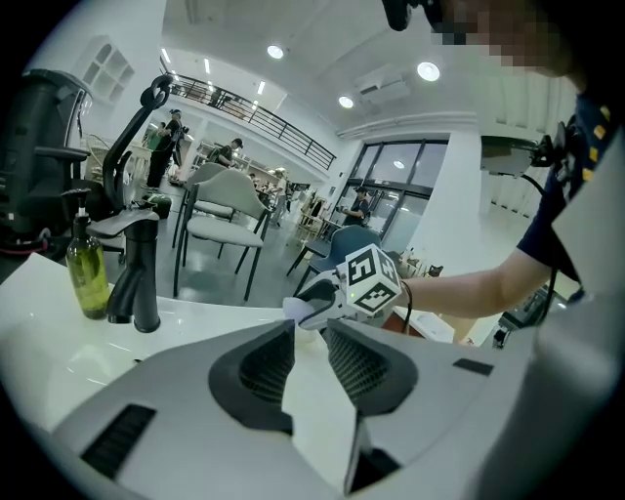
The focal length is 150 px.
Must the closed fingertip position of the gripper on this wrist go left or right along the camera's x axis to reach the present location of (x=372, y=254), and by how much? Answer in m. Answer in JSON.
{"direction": "right", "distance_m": 0.085}

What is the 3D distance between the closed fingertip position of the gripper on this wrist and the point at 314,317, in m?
0.164

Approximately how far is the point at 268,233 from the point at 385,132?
201.97 inches

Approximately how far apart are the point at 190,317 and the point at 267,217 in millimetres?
826

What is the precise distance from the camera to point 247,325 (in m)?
0.259

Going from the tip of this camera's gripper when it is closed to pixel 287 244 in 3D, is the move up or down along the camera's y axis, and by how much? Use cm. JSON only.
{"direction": "up", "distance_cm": 12.6}

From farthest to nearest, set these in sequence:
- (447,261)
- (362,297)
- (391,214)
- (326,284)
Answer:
(391,214) → (447,261) → (326,284) → (362,297)

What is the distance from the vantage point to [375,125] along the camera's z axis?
402.7cm

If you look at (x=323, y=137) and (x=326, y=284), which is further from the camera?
(x=323, y=137)

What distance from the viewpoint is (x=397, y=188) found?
3.736 metres

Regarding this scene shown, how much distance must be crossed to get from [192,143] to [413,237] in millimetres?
6530

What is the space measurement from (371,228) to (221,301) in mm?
4316

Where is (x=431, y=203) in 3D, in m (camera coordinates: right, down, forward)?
(2.676, -1.007, 2.704)

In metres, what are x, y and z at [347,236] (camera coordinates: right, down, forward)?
(0.303, -0.100, 1.238)

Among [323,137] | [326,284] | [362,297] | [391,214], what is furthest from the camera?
[323,137]

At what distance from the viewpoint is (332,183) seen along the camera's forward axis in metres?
5.672

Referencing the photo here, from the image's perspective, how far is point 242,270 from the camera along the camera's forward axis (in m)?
1.293

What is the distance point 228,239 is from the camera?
0.689m

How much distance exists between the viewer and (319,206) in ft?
17.938

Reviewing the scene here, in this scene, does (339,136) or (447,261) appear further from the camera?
(339,136)

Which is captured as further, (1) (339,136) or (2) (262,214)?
(1) (339,136)

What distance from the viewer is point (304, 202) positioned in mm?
5616

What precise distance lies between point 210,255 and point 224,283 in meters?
0.426

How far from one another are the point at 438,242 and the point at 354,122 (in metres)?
5.493

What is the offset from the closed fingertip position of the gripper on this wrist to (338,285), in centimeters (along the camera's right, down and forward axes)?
(4.4, 2.0, 17.1)

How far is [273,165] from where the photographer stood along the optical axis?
221.56 inches

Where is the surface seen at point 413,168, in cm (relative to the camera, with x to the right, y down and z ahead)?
(294.1, -231.6, 345.9)
